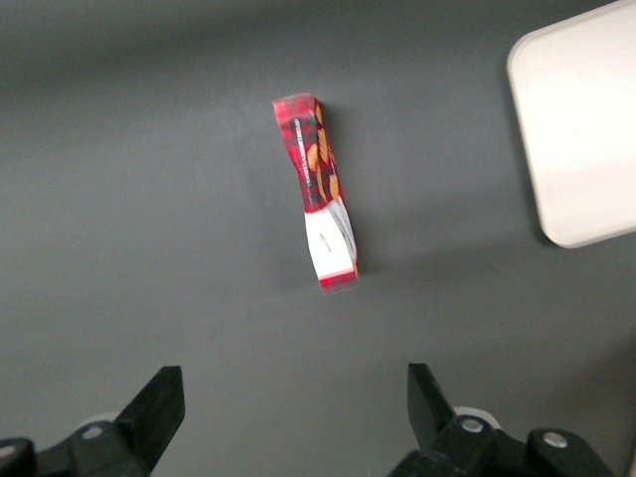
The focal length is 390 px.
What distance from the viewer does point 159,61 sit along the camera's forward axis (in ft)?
1.574

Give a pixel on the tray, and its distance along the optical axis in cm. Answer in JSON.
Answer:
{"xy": [581, 130], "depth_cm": 46.9}

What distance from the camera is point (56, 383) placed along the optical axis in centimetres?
60.1

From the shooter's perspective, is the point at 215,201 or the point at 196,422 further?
the point at 196,422

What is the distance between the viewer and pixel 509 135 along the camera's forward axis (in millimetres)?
477

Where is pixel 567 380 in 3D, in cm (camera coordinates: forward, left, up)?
(55.2, -35.6, -19.7)

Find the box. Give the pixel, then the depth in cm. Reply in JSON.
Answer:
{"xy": [320, 190], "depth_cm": 43.2}

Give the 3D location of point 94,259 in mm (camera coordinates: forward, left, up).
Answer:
(548, 323, -23)

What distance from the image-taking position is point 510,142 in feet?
1.571

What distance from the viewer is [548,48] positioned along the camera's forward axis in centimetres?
45.0

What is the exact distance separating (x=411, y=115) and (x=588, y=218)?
265mm

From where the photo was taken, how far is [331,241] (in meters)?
0.438

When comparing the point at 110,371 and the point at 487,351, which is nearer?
the point at 487,351

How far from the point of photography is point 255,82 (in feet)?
1.573

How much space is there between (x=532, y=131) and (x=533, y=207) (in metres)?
0.095

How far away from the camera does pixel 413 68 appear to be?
1.526 ft

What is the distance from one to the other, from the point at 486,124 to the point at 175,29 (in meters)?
0.401

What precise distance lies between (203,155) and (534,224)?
1.451 feet

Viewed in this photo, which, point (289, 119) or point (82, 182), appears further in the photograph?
point (82, 182)
